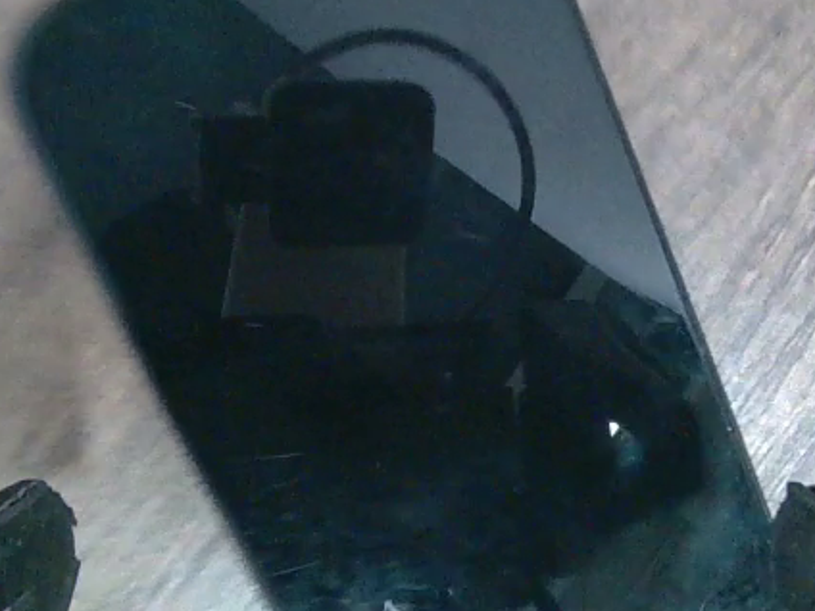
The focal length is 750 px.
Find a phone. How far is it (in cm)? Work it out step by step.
Pixel: (325, 127)
Edge pixels: (191, 450), (670, 257)
Size in pixels = √((670 − 191)² + (450 − 257)²) = 516 px
Real size ≈ 7.7 cm
Distance from the camera = focal length × real size ÷ size in pixels = 750 × 7.7 ÷ 516 = 11.2 cm
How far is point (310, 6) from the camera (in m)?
0.102
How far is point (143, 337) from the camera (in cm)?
10.6
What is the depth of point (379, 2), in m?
0.103
